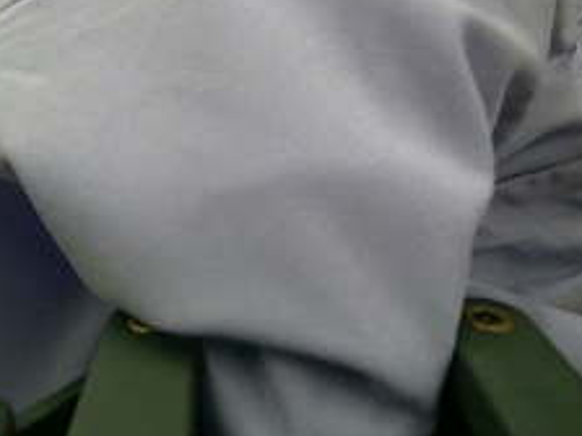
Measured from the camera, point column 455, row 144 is seven centimetres away.
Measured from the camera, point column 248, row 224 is seven centimetres away.
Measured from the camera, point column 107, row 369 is seven centimetres away.
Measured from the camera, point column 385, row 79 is seven centimetres away.
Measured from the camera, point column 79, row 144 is seven centimetres away.
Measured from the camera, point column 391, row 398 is seven centimetres away.
